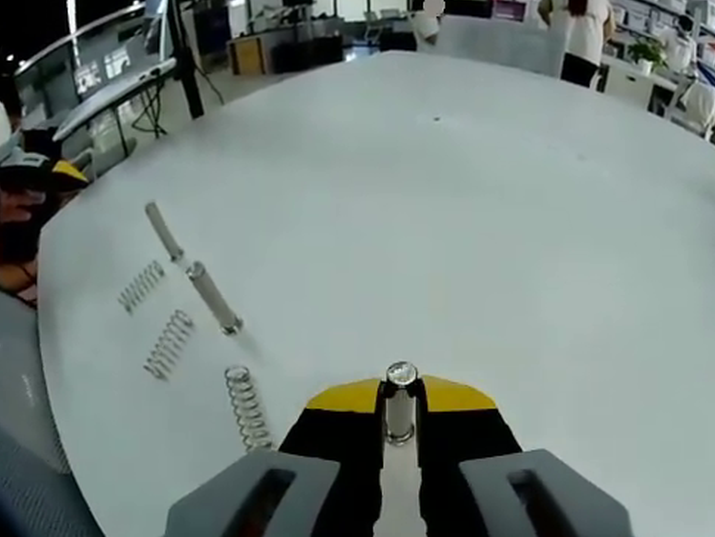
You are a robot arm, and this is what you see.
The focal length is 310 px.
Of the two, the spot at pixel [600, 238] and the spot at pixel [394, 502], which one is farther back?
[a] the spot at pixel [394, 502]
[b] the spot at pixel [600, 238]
[b] the spot at pixel [600, 238]

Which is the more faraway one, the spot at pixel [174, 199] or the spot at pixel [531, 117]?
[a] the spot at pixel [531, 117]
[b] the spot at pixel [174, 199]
[a] the spot at pixel [531, 117]

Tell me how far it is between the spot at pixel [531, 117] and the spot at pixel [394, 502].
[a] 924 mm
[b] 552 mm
[b] 552 mm

